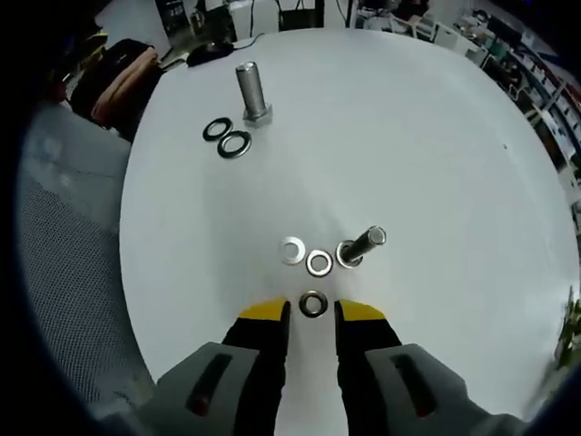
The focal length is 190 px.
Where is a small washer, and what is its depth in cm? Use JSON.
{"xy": [318, 253], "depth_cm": 13.6}
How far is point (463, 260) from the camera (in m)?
0.129
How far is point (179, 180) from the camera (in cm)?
16.3
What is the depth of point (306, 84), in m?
0.207
